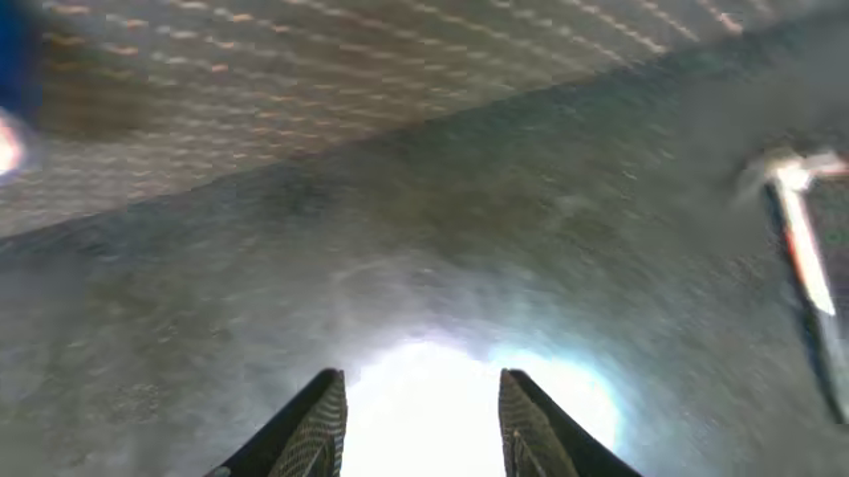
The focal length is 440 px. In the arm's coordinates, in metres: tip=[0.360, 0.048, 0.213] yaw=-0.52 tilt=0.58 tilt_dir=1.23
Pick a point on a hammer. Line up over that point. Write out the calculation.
Hammer: pixel (796, 232)
Where the gripper would land: (458, 309)
Offset right in the picture ≈ 0.220 m
Offset up in the picture ≈ 0.058 m
Picture right, in the arm's axes = (cos(yaw), sin(yaw)) = (cos(-0.52), sin(-0.52)) = (0.868, -0.497)
Picture up, in the arm's axes = (-sin(yaw), cos(yaw)) = (0.497, 0.868)
Move = offset right × picture right + offset up × picture up = 0.220 × (0.868, -0.497) + 0.058 × (0.497, 0.868) = (0.220, -0.059) m
New position = tip + move = (0.360, 0.048) + (0.220, -0.059) = (0.580, -0.011) m
Distance to move = √(0.220² + (-0.059)²) = 0.228 m
Lined up before moving (within 0.02 m)? 0.228 ≥ 0.02, so no
